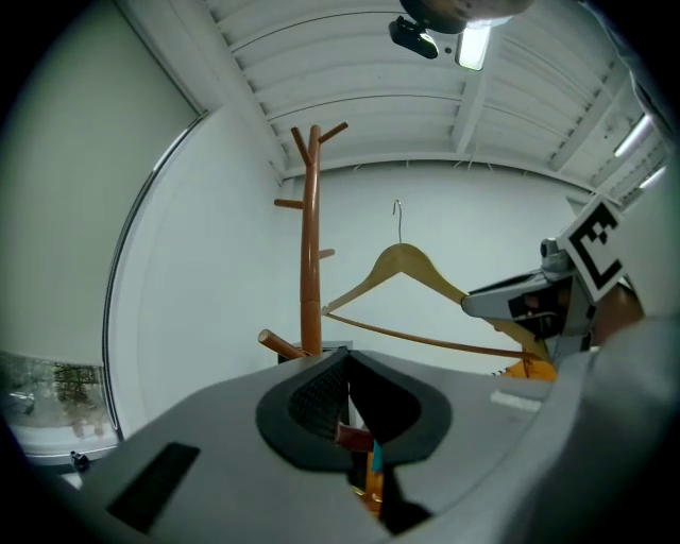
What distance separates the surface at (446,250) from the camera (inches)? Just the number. 47.5
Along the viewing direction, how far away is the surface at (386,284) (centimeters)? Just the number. 122.9
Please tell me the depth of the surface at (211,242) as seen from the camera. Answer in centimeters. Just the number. 78.2
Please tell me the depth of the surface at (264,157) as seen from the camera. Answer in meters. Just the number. 1.293
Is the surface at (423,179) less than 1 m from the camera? Nope.
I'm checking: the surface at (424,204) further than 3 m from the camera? Nope.
